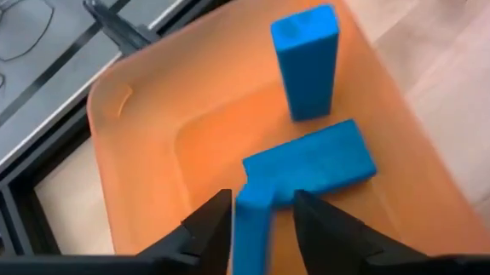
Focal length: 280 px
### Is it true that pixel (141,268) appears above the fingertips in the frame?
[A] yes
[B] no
B

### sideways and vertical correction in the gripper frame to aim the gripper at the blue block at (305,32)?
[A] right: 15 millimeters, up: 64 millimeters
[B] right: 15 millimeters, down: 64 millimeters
A

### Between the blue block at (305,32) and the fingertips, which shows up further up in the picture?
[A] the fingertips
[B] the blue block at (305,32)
B

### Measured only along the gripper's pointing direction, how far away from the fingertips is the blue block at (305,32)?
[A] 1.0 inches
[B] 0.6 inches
B

